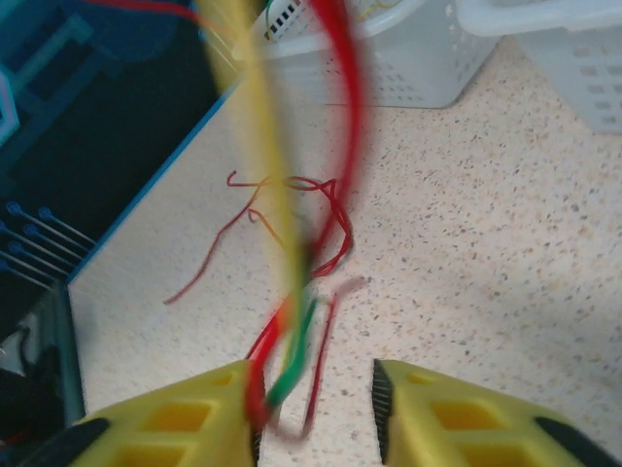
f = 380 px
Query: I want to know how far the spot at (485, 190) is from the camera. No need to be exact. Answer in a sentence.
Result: The spot at (485, 190) sits 24 cm from the camera.
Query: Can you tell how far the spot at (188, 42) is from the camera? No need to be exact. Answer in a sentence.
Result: The depth of the spot at (188, 42) is 69 cm.
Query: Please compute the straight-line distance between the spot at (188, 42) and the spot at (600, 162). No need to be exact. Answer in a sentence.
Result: The vector from the spot at (188, 42) to the spot at (600, 162) has a length of 70 cm.
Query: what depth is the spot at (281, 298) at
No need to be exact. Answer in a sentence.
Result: The distance between the camera and the spot at (281, 298) comes out to 30 cm.
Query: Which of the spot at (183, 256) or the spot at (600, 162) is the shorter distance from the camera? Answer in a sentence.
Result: Looking at the spot at (183, 256) and the spot at (600, 162), what sits nearer the lens is the spot at (600, 162).
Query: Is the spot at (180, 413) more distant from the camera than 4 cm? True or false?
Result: true
